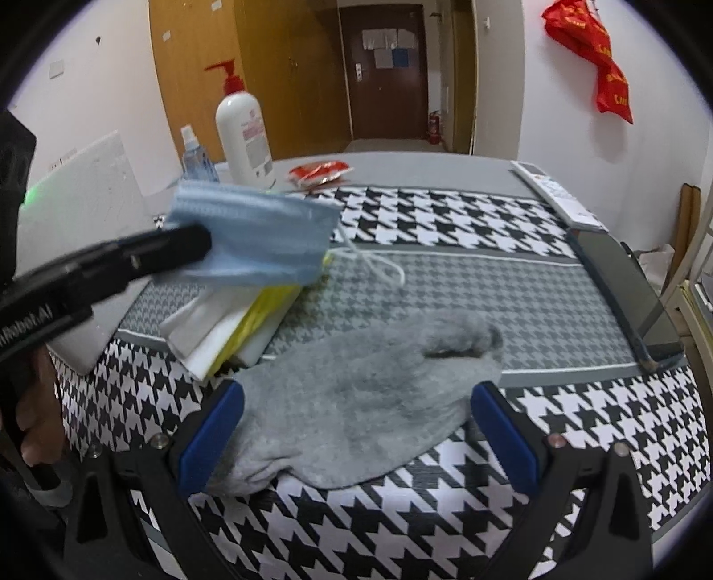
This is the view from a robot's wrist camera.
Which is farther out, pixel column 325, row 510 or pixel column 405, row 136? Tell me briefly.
Pixel column 405, row 136 is further away.
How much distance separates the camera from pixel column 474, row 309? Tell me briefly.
Approximately 16.8 cm.
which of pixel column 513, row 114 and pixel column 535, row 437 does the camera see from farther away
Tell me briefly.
Farther: pixel column 513, row 114
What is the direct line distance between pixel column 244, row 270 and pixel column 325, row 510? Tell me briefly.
Looks like 12.0 cm.
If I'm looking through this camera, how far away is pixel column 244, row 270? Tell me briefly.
12.6 cm, roughly.
